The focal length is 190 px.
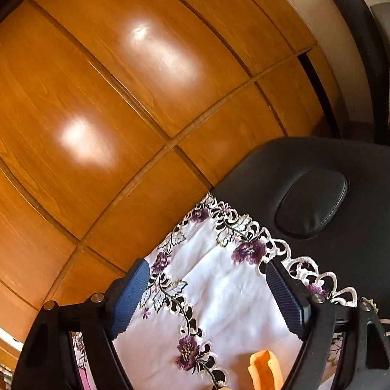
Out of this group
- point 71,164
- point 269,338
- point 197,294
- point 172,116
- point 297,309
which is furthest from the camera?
point 172,116

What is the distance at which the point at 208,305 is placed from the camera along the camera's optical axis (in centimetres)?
24.3

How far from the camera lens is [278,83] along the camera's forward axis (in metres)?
0.575

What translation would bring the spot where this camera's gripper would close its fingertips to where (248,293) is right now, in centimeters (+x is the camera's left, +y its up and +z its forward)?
(-6.3, -8.8, 9.3)

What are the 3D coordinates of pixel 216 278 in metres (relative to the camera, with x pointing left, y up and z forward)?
(-0.033, -0.134, 0.277)

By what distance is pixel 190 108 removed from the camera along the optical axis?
48.3 cm

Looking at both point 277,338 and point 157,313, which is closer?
point 277,338

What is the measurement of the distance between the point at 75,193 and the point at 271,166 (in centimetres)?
49.2

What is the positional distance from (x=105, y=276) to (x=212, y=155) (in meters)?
0.491

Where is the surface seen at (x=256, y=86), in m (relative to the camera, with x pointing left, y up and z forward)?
(-0.208, 0.388, 0.545)

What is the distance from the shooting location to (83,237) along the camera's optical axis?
0.438m

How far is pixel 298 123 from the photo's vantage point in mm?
655

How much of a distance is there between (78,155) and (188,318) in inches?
17.32

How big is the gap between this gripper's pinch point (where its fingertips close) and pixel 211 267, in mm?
191

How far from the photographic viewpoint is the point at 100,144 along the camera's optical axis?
1.356 ft

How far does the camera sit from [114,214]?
0.463 meters

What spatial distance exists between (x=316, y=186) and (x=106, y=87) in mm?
527

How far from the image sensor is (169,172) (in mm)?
500

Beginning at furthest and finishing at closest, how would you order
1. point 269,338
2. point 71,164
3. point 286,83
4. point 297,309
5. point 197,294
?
point 286,83 → point 71,164 → point 197,294 → point 269,338 → point 297,309

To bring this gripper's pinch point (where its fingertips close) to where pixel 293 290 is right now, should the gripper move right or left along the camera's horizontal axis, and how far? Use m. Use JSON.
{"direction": "right", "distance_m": 0.037}

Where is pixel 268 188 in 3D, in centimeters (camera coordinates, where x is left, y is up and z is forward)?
(-14.8, 1.4, 35.1)

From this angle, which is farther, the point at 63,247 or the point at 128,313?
the point at 63,247

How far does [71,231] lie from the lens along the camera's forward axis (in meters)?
0.421

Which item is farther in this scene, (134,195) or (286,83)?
(286,83)

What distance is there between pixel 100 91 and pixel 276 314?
577 mm

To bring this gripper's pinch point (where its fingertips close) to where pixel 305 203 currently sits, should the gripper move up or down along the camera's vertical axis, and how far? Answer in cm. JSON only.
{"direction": "up", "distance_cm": 3.4}

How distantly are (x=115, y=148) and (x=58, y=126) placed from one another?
178mm
